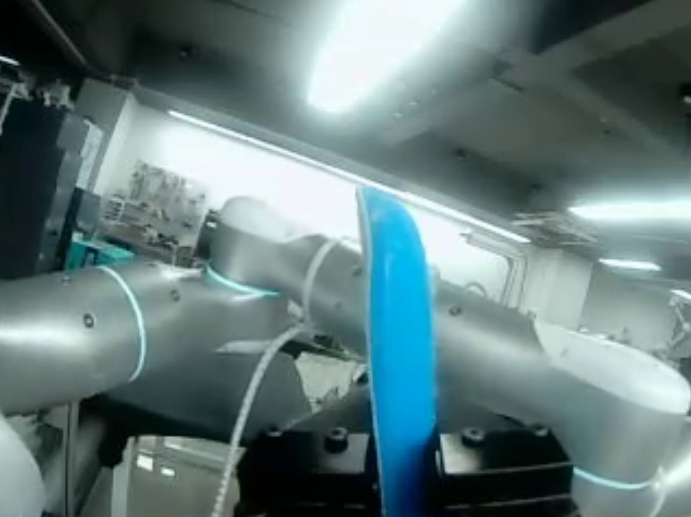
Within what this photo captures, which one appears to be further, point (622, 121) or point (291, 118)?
point (291, 118)

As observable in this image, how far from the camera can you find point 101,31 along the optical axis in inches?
118.61

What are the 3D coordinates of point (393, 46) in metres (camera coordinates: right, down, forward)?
(0.198, -0.929, 1.871)

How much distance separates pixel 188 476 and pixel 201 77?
311.7 cm

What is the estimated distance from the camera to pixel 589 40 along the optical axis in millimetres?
1524

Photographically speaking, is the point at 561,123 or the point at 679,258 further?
the point at 679,258

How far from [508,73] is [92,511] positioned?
2622 mm

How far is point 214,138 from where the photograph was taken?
3960mm

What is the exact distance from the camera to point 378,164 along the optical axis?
4.01m

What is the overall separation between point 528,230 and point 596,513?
4314 mm

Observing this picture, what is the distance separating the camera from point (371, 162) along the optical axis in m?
3.99

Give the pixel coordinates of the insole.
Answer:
(393,457)

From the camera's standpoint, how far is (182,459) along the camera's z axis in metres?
1.85

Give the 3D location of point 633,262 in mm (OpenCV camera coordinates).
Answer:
(2978, 117, 4136)

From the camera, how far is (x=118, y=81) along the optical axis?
3625mm

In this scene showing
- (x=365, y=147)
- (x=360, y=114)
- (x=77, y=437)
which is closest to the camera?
(x=77, y=437)

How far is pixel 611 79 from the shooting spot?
1.99 metres

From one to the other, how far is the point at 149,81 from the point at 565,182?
3.71m
